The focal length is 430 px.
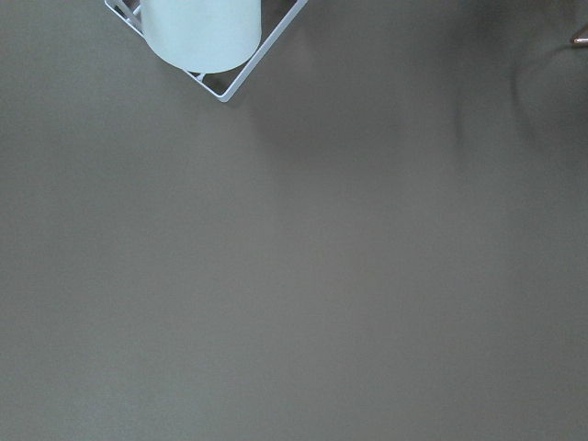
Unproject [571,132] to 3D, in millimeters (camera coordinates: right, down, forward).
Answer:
(225, -73, 346)

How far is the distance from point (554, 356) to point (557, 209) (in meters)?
0.12

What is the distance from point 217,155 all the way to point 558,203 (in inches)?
11.16

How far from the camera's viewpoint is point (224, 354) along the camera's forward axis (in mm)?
363

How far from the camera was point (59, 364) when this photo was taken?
0.37m

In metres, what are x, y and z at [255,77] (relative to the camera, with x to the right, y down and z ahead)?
(-0.033, -0.123, 0.361)

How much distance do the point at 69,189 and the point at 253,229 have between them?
0.540 ft

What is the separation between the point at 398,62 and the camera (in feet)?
1.16

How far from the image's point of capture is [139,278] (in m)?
0.37

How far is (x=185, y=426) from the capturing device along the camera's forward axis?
1.198ft

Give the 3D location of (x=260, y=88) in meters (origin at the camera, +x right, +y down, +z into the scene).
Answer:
(-0.029, -0.113, 0.361)

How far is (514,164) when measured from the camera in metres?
0.35

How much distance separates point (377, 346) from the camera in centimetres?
35.5

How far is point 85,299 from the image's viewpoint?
37.1 centimetres

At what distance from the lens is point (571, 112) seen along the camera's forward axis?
34.6cm

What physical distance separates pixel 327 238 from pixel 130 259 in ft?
0.56

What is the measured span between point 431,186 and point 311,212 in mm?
101

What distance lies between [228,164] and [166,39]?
11.5 cm
